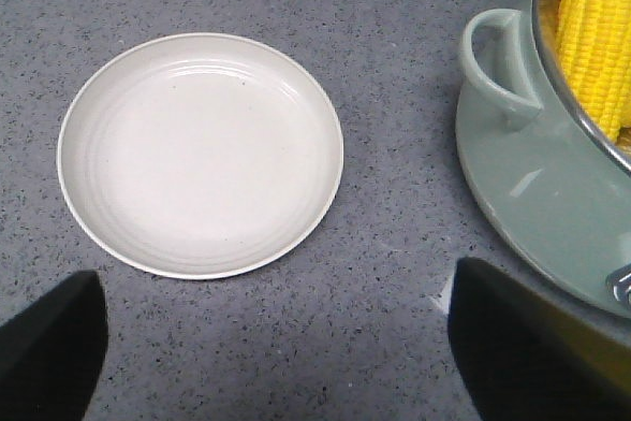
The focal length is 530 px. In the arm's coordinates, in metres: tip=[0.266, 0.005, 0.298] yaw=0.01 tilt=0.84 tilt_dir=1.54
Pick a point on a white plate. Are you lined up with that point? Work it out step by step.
White plate: pixel (201, 145)
Going straight down, the gripper lands at: (249, 384)
Error right in the picture: about -0.039 m
Error up in the picture: about 0.162 m
Picture right, in the arm's axes = (cos(yaw), sin(yaw)) = (cos(0.01), sin(0.01)) = (1.000, 0.010)
Picture up, in the arm's axes = (-sin(yaw), cos(yaw)) = (-0.010, 1.000)
Move = error right * picture right + error up * picture up = -0.039 * (1.000, 0.010) + 0.162 * (-0.010, 1.000) = (-0.041, 0.162) m
Goal = tip + move = (0.266, 0.005) + (-0.041, 0.162) = (0.225, 0.167) m
Length of the move = sqrt((-0.041)^2 + 0.162^2) = 0.167 m
Lined up (within 0.02 m)? 0.167 >= 0.02, so no
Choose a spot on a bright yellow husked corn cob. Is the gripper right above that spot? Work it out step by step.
Bright yellow husked corn cob: pixel (595, 11)
Going straight down, the gripper lands at: (249, 384)
Error right in the picture: about 0.186 m
Error up in the picture: about 0.188 m
Picture right, in the arm's axes = (cos(yaw), sin(yaw)) = (cos(0.01), sin(0.01)) = (1.000, 0.010)
Picture up, in the arm's axes = (-sin(yaw), cos(yaw)) = (-0.010, 1.000)
Move = error right * picture right + error up * picture up = 0.186 * (1.000, 0.010) + 0.188 * (-0.010, 1.000) = (0.184, 0.190) m
Goal = tip + move = (0.266, 0.005) + (0.184, 0.190) = (0.450, 0.195) m
Length of the move = sqrt(0.184^2 + 0.190^2) = 0.264 m
Lined up (within 0.02 m)? 0.264 >= 0.02, so no
